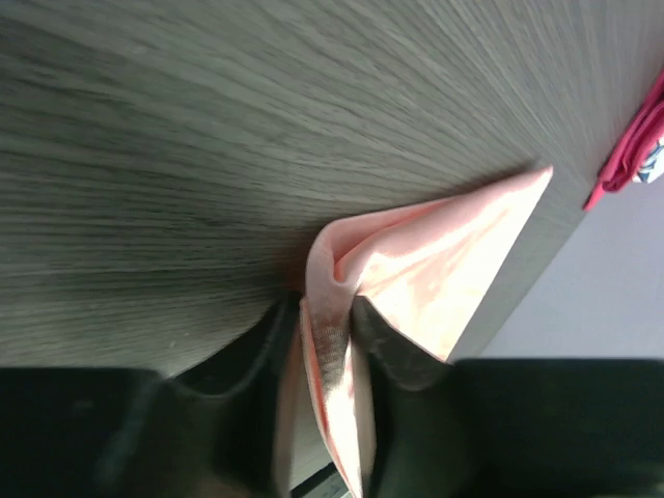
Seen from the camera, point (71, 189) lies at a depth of 0.075 m.
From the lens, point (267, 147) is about 0.104 m away.
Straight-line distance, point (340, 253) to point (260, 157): 0.055 m.
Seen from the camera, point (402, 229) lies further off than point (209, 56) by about 0.090 m.
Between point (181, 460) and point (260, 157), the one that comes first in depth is point (181, 460).
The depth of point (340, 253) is 0.148 m.
